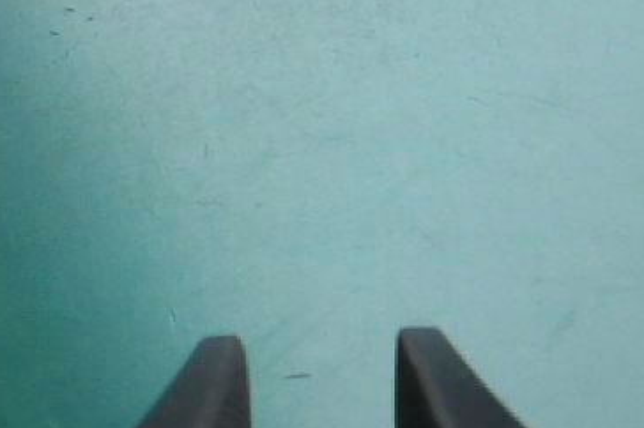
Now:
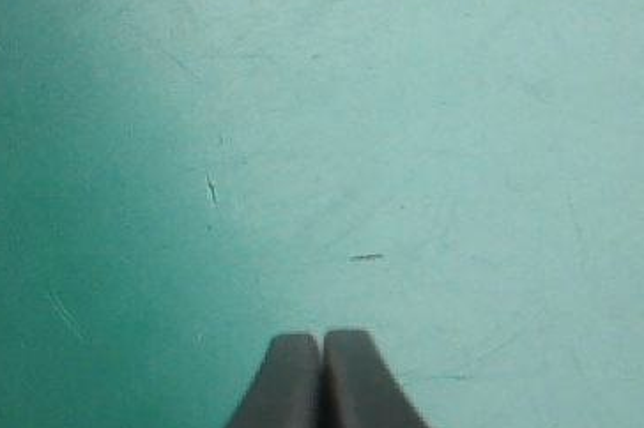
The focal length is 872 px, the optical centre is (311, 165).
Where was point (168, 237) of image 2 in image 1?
[137, 358]
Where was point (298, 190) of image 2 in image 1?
[243, 318]
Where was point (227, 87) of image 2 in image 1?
[186, 229]
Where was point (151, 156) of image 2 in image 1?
[122, 288]
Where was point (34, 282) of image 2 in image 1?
[25, 396]
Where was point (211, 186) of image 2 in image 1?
[172, 314]
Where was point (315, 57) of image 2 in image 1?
[258, 205]
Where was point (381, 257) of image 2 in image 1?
[308, 376]
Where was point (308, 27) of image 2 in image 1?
[253, 179]
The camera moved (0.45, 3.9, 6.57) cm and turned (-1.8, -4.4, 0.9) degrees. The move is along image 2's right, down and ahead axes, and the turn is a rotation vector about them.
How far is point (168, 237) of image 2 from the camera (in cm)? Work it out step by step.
Match in image 1: (137, 358)
Lens distortion: small
Corrected for the turn = (137, 358) rotated by (1.8, 4.4, -0.9) degrees = (209, 329)
Shift in y = 329 - 237 = 92 px
Pixels from centre = 329 - 165 = 164 px
Depth = (focal length * move down - pixels from centre * move ahead) / shift = (872 * 3.9 - 164 * 6.57) / 92 = (3400.8 - 1077.48) / 92 = 2323.32 / 92 = 25.3 cm
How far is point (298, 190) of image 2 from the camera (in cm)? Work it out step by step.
Match in image 1: (243, 318)
Lens distortion: small
Corrected for the turn = (243, 318) rotated by (1.8, 4.4, -0.9) degrees = (312, 290)
Shift in y = 290 - 190 = 100 px
Pixels from centre = 290 - 165 = 125 px
Depth = (focal length * move down - pixels from centre * move ahead) / shift = (872 * 3.9 - 125 * 6.57) / 100 = (3400.8 - 821.25) / 100 = 2579.55 / 100 = 25.8 cm
